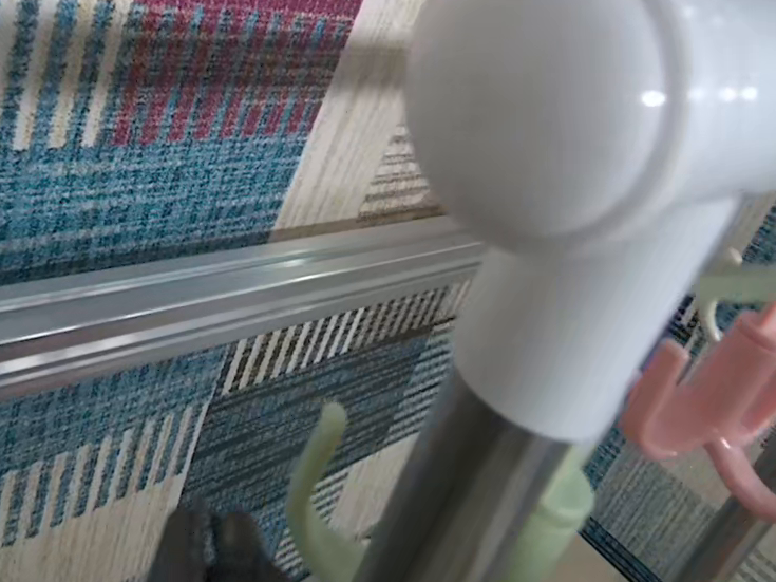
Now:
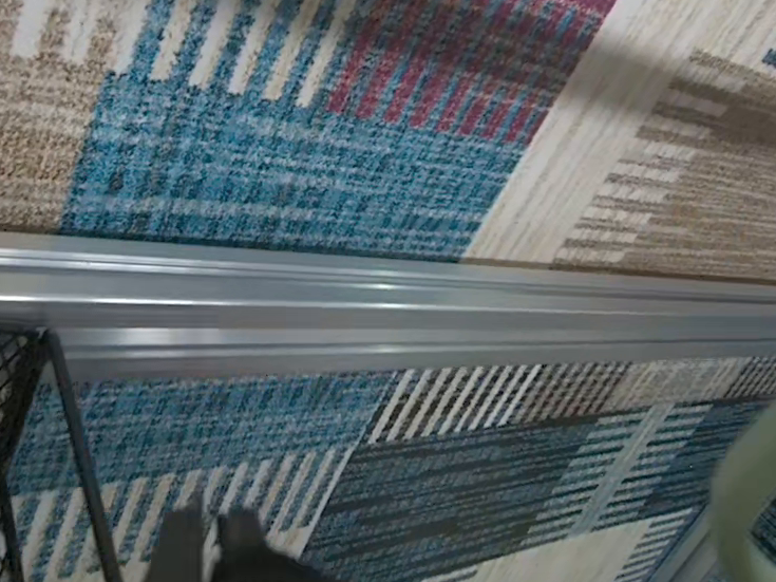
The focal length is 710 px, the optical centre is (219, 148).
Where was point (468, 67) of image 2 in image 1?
[237, 83]
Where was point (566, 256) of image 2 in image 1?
[370, 208]
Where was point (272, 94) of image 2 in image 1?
[57, 142]
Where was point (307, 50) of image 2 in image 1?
[81, 101]
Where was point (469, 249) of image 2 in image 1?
[277, 223]
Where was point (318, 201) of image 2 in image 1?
[123, 216]
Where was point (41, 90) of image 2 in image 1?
out of view
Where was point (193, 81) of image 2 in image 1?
out of view
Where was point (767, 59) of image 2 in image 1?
hidden
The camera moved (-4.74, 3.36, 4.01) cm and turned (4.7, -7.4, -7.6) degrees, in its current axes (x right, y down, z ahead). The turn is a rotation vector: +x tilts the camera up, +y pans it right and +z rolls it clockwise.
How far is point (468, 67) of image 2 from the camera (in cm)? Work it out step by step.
Match in image 1: (237, 83)
Lens distortion: small
Corrected for the turn = (237, 83) rotated by (-4.7, 7.4, 7.6) degrees = (334, 150)
Parallax in x = 334 − 468 = -134 px
Pixels from centre = 334 − 219 = 115 px
Depth = (focal length × move right − pixels from centre × move ahead) / parallax = (710 × (-4.74) − 115 × 4.01) / (-134) = (-3365.4 − 461.15) / (-134) = -3826.55 / (-134) = 28.6 cm
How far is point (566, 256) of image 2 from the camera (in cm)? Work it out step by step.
Match in image 1: (370, 208)
Lens distortion: small
Corrected for the turn = (370, 208) rotated by (-4.7, 7.4, 7.6) degrees = (457, 297)
Parallax in x = 457 − 566 = -109 px
Pixels from centre = 457 − 219 = 238 px
Depth = (focal length × move right − pixels from centre × move ahead) / parallax = (710 × (-4.74) − 238 × 4.01) / (-109) = (-3365.4 − 954.38) / (-109) = -4319.78 / (-109) = 39.6 cm
